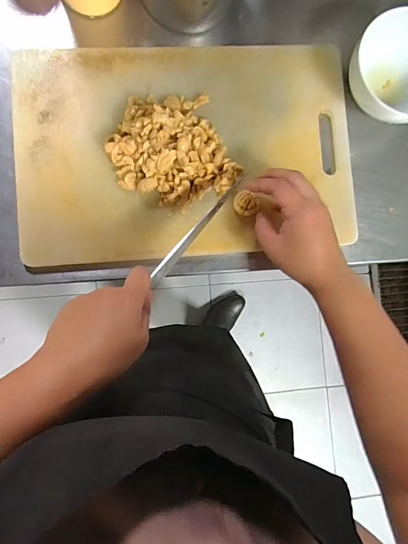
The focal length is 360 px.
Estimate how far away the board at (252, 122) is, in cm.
42.6
